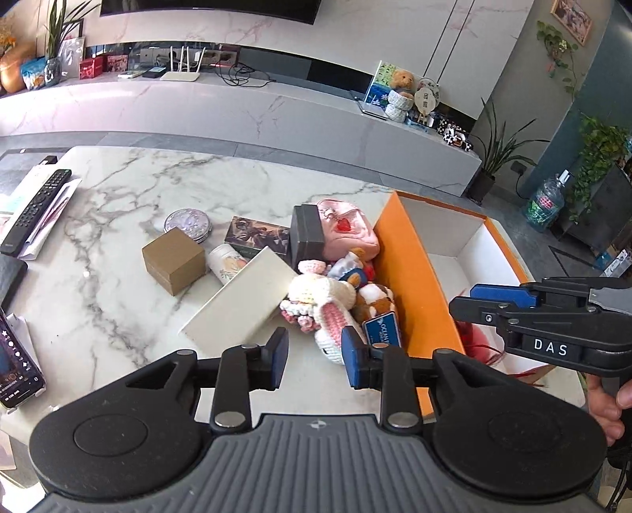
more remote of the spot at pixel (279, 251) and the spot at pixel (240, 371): the spot at pixel (279, 251)
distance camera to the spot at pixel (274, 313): 0.339 meters
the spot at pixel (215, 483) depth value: 0.039 meters
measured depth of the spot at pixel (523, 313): 0.144 meters
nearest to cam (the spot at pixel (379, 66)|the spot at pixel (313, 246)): the spot at pixel (313, 246)
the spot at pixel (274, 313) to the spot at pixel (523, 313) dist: 0.263 meters
